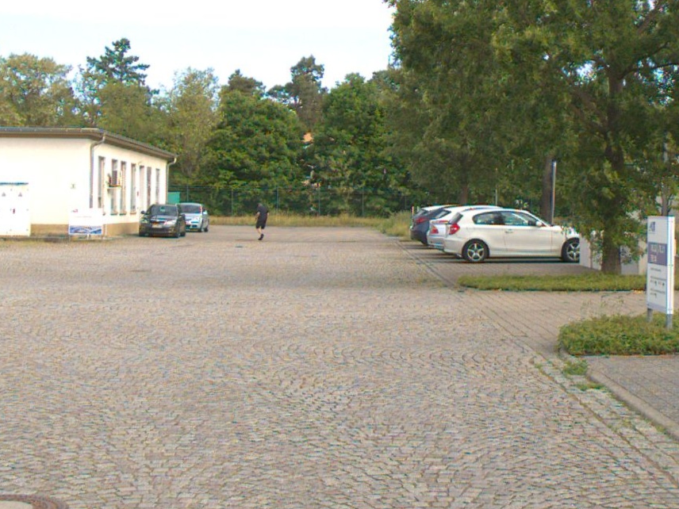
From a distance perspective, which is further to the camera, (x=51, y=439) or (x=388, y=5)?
(x=388, y=5)

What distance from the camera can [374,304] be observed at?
1958 cm

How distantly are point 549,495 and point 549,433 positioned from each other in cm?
176

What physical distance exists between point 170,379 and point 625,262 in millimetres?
17615

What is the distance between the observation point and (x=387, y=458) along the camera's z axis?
25.3 feet

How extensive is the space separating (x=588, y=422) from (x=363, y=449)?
186 cm

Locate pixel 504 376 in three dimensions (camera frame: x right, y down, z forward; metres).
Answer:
(1.48, 1.04, 11.46)

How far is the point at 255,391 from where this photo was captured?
1057cm

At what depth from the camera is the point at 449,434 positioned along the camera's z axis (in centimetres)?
861

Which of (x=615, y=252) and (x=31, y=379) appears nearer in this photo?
(x=31, y=379)

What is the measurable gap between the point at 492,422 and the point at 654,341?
4.66 meters

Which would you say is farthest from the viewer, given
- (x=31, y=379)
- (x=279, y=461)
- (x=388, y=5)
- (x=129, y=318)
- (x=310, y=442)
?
(x=388, y=5)

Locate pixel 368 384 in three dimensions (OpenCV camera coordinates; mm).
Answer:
(252, 1061, 10967)

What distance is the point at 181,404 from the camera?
32.9 feet

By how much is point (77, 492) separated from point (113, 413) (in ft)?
8.19

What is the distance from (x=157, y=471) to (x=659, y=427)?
3496 millimetres

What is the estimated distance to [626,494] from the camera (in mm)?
6885

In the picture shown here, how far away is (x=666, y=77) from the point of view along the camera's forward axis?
24.5 meters

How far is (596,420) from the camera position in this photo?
9117 mm

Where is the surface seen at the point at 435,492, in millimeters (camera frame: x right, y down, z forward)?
(520, 1218, 6923)

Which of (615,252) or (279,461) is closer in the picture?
(279,461)

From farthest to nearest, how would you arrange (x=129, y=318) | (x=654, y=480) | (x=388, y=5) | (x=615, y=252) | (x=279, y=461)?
(x=388, y=5), (x=615, y=252), (x=129, y=318), (x=279, y=461), (x=654, y=480)

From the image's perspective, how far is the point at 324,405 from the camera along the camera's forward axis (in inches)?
390
